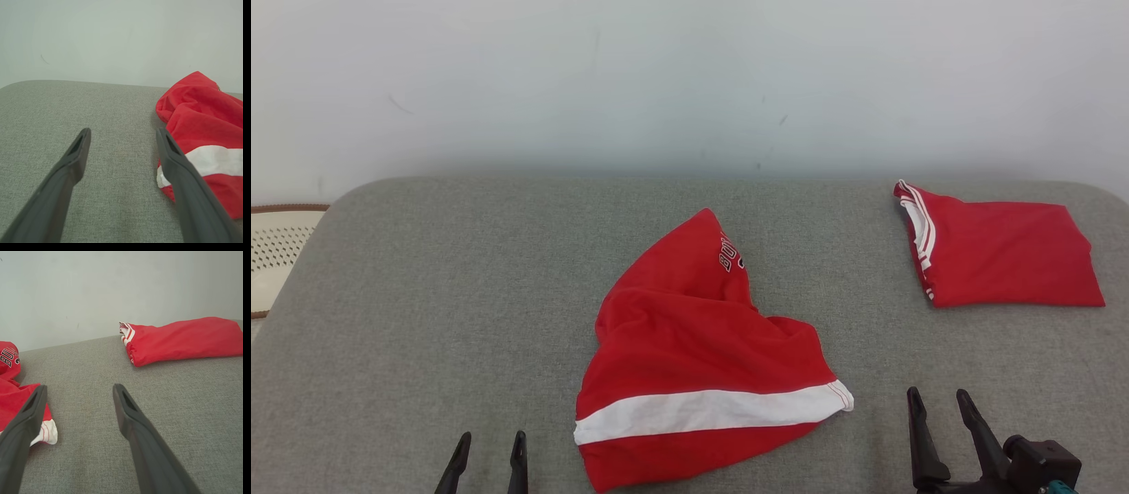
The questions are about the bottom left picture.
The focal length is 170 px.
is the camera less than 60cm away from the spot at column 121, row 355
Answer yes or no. Yes
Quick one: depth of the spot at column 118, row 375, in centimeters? About 23.6cm
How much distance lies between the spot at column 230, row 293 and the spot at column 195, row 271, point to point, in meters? About 0.113m
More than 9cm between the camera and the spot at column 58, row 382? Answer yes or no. Yes
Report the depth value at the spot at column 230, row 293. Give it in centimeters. About 49.6cm
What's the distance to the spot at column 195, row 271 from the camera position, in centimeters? About 46.7cm
